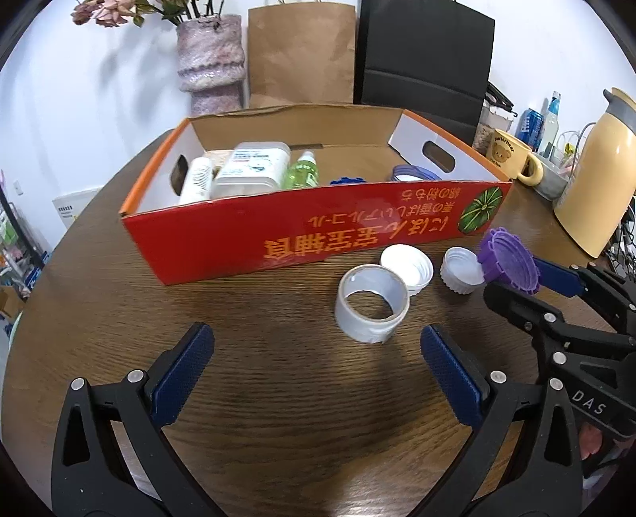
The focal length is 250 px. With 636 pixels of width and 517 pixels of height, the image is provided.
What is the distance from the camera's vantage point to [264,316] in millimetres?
153

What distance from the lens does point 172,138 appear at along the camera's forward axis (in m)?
0.200

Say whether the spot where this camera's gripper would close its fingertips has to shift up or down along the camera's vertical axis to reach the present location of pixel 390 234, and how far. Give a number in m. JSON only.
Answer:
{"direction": "up", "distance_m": 0.048}

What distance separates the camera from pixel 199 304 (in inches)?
6.10

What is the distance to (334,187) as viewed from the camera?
0.135 meters

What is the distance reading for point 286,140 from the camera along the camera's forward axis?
323 mm

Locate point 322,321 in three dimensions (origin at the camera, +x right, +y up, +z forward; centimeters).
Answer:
(0.3, -4.4, 15.3)

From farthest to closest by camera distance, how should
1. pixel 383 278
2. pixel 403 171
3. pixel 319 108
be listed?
pixel 319 108 > pixel 403 171 > pixel 383 278

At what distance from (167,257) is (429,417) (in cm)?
19.2

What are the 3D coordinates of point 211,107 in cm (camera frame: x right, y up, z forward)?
(-19.3, 26.5, 36.2)

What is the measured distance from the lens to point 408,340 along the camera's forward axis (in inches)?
5.69

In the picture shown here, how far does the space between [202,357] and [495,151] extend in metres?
0.552

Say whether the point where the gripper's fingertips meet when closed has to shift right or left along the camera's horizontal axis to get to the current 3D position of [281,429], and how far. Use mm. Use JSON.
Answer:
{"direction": "left", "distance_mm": 18}

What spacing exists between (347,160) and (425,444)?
0.320 meters

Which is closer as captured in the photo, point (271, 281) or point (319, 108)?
point (271, 281)

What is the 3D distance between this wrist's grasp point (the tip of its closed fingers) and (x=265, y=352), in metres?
0.040

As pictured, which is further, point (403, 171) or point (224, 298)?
point (403, 171)

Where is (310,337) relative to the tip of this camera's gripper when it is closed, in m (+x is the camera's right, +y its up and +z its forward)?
(-0.004, -0.018, 0.014)

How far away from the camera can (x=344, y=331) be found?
147 millimetres

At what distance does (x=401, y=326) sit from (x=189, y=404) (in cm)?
14.3

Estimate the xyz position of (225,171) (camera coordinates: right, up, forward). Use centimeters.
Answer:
(-8.2, 7.2, 20.0)

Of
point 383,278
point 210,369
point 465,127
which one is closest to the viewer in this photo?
point 210,369

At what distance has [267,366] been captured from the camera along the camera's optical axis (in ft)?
0.427

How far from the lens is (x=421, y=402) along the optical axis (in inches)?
4.53

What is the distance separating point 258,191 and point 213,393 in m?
0.156

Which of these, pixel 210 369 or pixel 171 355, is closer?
pixel 171 355

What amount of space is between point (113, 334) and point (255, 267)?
127 millimetres
